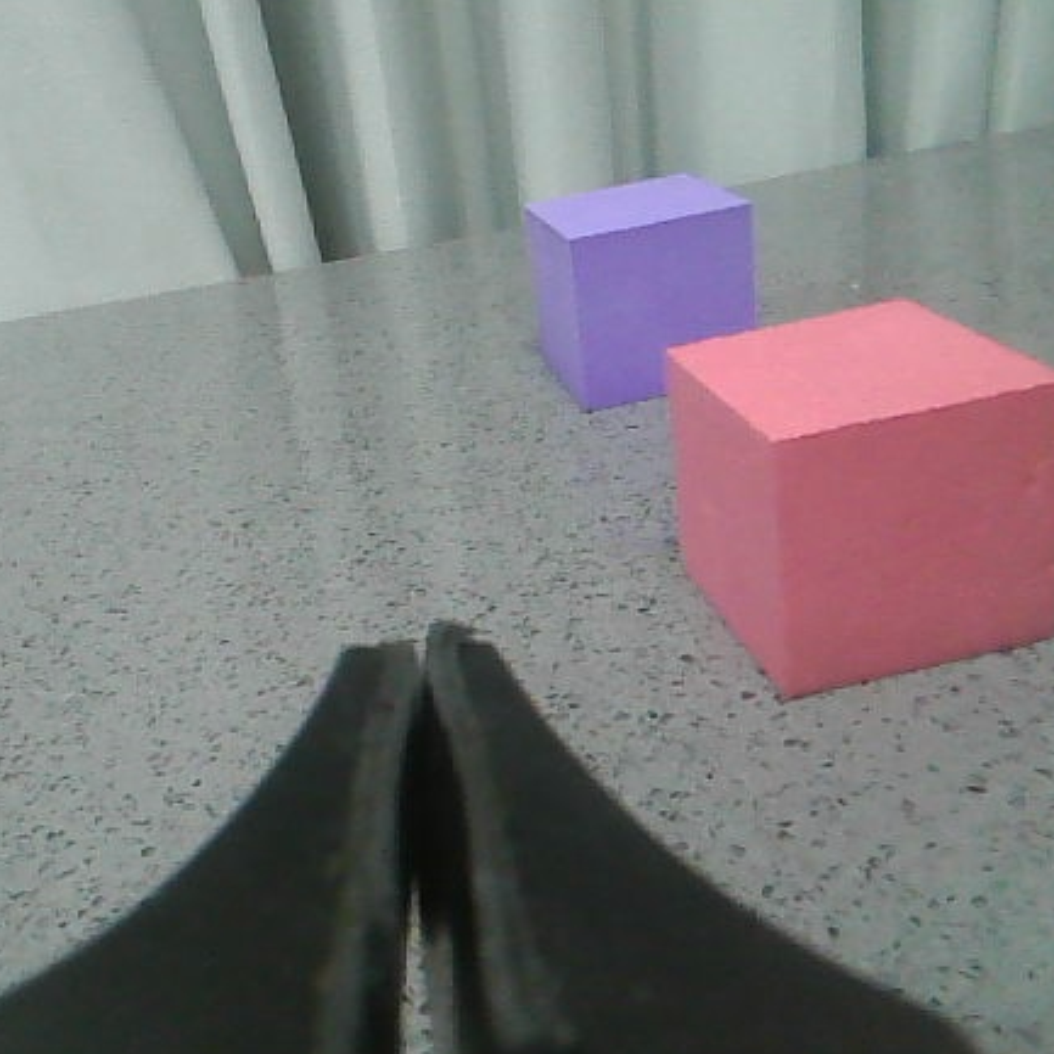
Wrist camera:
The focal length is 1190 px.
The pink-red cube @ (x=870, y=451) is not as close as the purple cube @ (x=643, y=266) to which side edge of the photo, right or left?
left
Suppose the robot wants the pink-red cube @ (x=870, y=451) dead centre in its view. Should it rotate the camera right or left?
right
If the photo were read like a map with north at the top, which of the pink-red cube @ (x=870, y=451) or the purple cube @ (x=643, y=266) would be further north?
the purple cube
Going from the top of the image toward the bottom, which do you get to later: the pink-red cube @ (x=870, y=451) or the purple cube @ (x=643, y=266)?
the pink-red cube
